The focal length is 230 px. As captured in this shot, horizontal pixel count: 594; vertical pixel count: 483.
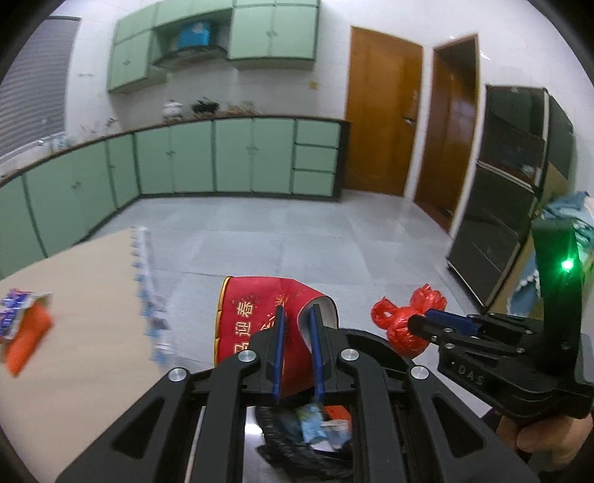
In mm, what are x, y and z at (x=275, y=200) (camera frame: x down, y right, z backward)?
(-478, -202, -2038)

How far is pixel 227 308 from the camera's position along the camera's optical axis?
0.443 ft

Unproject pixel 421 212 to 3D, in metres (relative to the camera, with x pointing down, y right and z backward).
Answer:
(-0.428, 1.318, -2.149)

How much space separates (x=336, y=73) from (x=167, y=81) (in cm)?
191.3

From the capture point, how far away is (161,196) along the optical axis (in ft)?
6.578

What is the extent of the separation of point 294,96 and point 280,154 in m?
0.786

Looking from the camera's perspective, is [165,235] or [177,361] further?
[165,235]

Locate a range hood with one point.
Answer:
[189, 55]

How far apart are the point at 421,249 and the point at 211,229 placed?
147.6cm

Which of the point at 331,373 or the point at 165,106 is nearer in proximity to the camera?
the point at 331,373

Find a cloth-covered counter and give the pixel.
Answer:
[74,316]

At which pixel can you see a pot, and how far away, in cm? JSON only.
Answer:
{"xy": [171, 108], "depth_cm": 168.3}

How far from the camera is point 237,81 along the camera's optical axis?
1.836m

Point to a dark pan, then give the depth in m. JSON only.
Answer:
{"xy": [203, 106], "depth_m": 1.696}

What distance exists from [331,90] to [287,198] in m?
1.273

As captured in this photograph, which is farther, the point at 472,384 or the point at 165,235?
the point at 165,235

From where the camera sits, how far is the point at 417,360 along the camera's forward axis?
0.712 m

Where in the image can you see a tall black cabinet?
(520, 193)

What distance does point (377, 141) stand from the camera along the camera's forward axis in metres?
2.194

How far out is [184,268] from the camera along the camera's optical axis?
3.617 feet

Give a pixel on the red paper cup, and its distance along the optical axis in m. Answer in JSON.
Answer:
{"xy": [259, 323], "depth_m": 0.128}

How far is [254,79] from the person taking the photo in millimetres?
1834

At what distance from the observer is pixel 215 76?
69.93 inches
